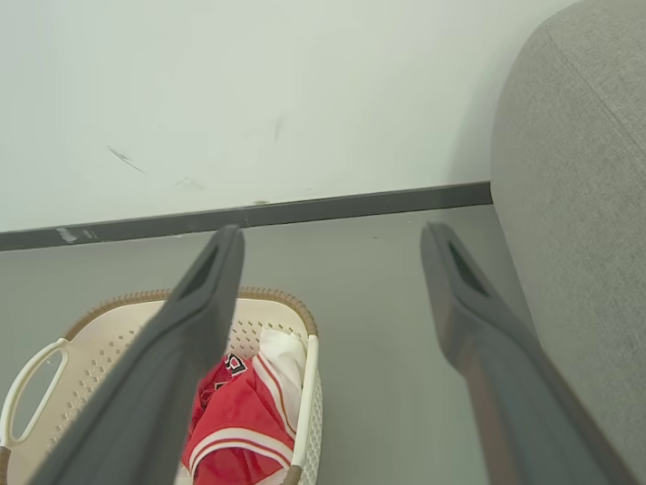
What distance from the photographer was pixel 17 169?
0.725 metres

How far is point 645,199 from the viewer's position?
25.7 centimetres

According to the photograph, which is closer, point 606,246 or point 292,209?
point 606,246

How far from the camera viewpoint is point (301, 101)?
59.7cm

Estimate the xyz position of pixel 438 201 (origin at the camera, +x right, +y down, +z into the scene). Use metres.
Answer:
(0.184, -0.064, 0.715)

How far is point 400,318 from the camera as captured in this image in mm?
611

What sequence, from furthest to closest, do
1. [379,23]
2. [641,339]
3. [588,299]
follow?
[379,23]
[588,299]
[641,339]

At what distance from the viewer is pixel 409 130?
2.040 feet

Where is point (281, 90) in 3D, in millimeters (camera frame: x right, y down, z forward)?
(-54, -202, 587)

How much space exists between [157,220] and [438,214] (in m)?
0.485

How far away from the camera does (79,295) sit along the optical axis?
75.4cm

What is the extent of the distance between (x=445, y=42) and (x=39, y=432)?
60.8 cm

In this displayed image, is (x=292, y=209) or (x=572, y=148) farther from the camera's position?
(x=292, y=209)

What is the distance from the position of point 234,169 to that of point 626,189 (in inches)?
21.23

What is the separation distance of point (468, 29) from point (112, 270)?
67.0 cm

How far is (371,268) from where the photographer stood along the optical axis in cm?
67.8

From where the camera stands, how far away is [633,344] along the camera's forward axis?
10.11 inches

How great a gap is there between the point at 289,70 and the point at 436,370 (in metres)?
0.415

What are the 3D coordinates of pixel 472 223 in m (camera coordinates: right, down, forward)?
(0.231, -0.029, 0.700)

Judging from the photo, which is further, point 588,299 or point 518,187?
point 518,187

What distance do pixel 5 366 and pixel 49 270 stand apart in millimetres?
195

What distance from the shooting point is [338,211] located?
74.6 centimetres

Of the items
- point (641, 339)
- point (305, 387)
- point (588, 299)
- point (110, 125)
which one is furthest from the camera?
point (110, 125)
